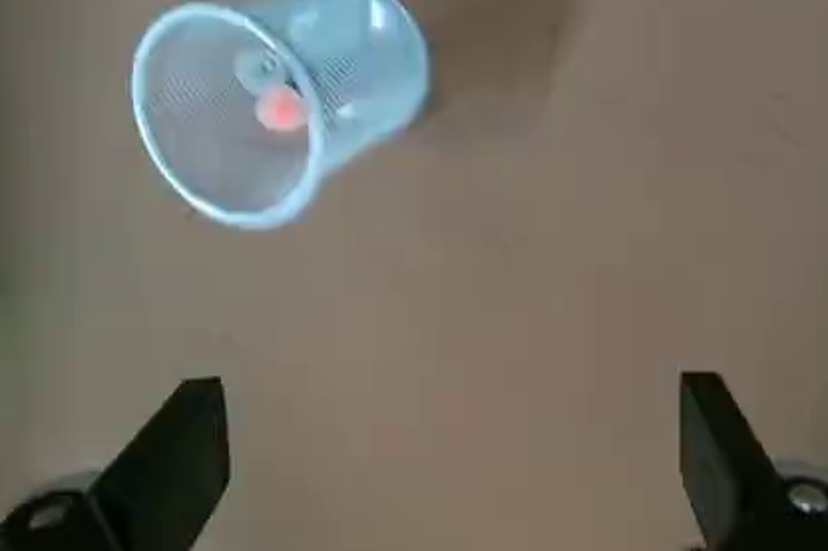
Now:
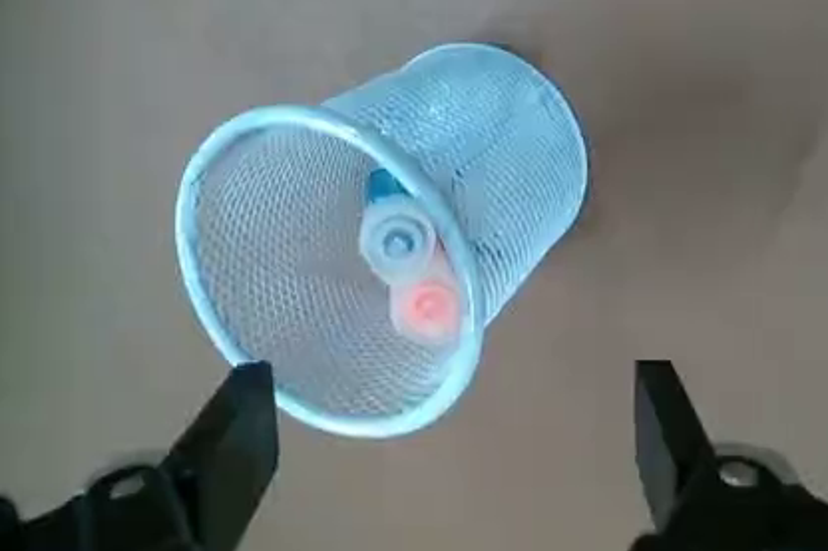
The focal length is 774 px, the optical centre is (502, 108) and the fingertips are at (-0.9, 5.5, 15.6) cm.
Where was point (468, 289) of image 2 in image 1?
[308, 104]
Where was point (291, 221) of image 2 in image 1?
[209, 86]
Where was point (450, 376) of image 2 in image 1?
[306, 175]
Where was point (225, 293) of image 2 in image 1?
[171, 143]
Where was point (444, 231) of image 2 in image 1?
[292, 68]
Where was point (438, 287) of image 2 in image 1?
[289, 98]
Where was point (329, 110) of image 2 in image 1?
[224, 4]
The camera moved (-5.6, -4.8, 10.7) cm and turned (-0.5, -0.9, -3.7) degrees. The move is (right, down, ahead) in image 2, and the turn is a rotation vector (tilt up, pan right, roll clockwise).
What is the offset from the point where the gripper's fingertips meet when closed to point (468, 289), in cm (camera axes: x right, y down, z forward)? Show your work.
Match in image 1: (308, 104)
Lens distortion: small
With the camera's turn undone = (308, 104) rotated by (0.5, 0.9, 3.7) degrees = (322, 85)
Parallax in y = 85 - 289 = -204 px
Pixels from centre = 85 - 108 = -23 px
Depth = (focal length * move down - pixels from centre * move ahead) / parallax = (774 * (-4.8) - (-23) * 10.7) / (-204) = (-3715.2 - (-246.1)) / (-204) = -3469.1 / (-204) = 17.0 cm
Right of the camera = (x - centre x) * depth / focal length = (468 - 502) * 17.0 / 774 = -0.7 cm
Down from the camera = (y - centre y) * depth / focal length = (289 - 108) * 17.0 / 774 = 4.0 cm
From the fingertips = (right, down, depth) - fingertips = (-0.7, 4.0, 17.0) - (-0.9, 5.5, 15.6) = (0.2, -1.5, 1.4) cm
Is that point where the fingertips would close? no
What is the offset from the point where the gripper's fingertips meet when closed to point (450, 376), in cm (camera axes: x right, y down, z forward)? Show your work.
Match in image 1: (306, 175)
Lens distortion: small
With the camera's turn undone = (306, 175) rotated by (0.5, 0.9, 3.7) degrees = (315, 156)
Parallax in y = 156 - 376 = -220 px
Pixels from centre = 156 - 108 = 48 px
Depth = (focal length * move down - pixels from centre * move ahead) / parallax = (774 * (-4.8) - 48 * 10.7) / (-220) = (-3715.2 - 513.6) / (-220) = -4228.8 / (-220) = 19.2 cm
Right of the camera = (x - centre x) * depth / focal length = (450 - 502) * 19.2 / 774 = -1.3 cm
Down from the camera = (y - centre y) * depth / focal length = (376 - 108) * 19.2 / 774 = 6.6 cm
From the fingertips = (right, down, depth) - fingertips = (-1.3, 6.6, 19.2) - (-0.9, 5.5, 15.6) = (-0.4, 1.1, 3.6) cm
Is that point where the fingertips would close? no
